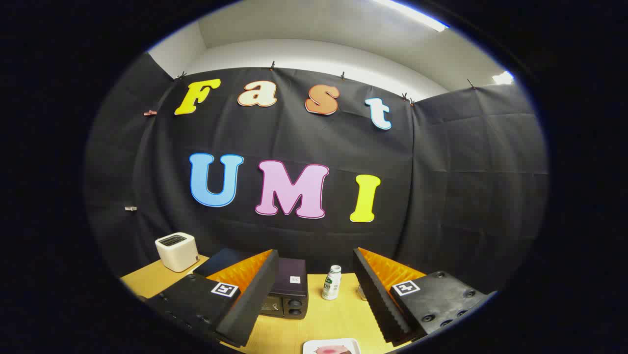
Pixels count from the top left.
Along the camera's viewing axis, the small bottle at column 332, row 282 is 46.2 centimetres out.
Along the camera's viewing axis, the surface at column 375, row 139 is 93.8 centimetres out.
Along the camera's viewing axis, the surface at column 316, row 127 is 85.5 centimetres out.
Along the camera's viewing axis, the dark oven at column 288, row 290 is 32.5 centimetres out.
